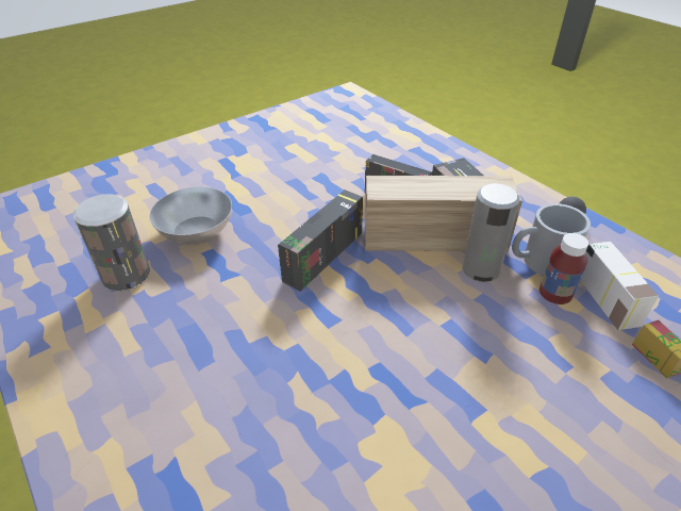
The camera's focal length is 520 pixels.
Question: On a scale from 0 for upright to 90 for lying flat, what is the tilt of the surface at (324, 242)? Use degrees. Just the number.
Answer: 0

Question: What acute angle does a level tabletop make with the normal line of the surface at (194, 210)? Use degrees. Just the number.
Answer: 44

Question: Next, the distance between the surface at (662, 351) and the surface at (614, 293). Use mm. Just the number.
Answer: 89

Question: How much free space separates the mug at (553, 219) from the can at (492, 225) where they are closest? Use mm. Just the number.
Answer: 14

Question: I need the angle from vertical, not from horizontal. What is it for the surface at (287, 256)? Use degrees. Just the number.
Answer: 1

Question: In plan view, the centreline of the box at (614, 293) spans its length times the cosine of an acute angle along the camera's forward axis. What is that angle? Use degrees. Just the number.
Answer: 10

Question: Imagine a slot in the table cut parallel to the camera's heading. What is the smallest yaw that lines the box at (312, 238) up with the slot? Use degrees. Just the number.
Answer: 35

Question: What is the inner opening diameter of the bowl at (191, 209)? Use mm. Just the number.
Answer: 120

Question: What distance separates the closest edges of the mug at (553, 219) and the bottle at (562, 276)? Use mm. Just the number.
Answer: 8

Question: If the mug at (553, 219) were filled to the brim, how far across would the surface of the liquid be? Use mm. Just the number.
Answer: 61

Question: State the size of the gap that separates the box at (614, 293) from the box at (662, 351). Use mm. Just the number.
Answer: 20

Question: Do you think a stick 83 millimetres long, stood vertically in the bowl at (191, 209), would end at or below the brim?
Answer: no

